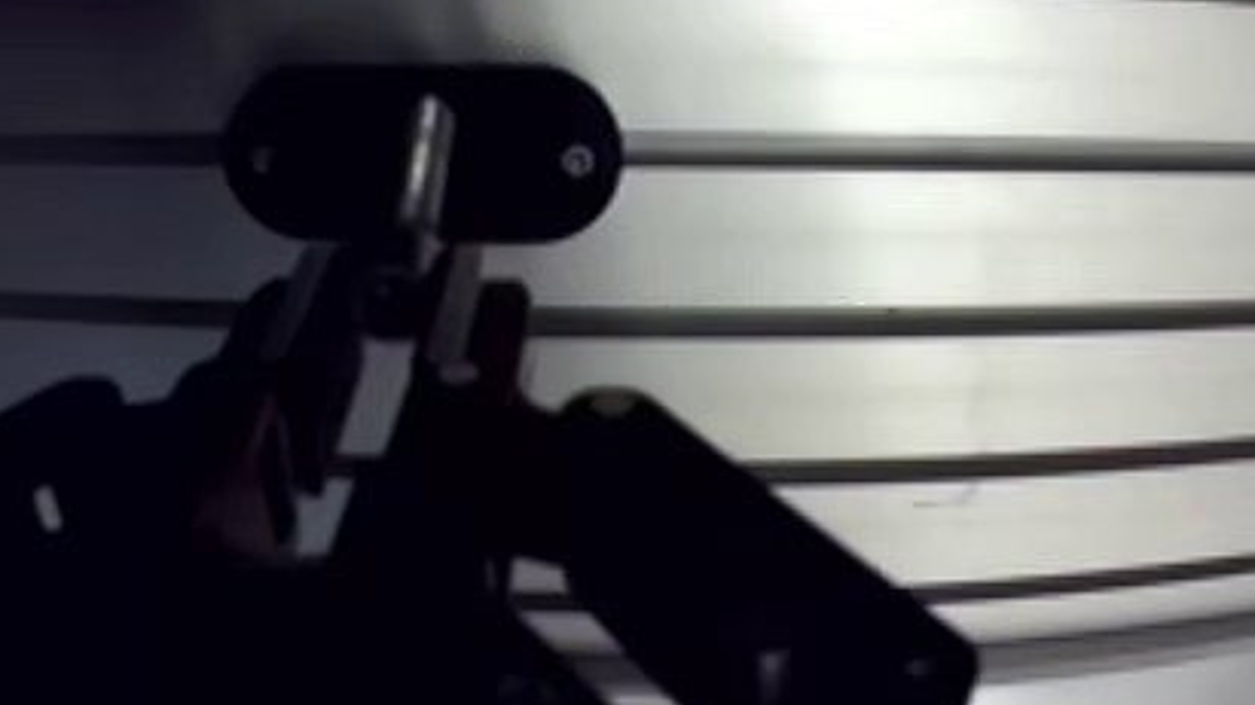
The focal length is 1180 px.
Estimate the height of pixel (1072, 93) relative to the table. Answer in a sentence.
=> Measured up from the table, pixel (1072, 93) is at 0 mm.
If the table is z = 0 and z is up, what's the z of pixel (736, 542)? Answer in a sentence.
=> Pixel (736, 542) is 199 mm above the table.
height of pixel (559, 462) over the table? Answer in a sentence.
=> Pixel (559, 462) is 180 mm above the table.
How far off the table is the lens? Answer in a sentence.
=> The camera is 290 mm above the table.
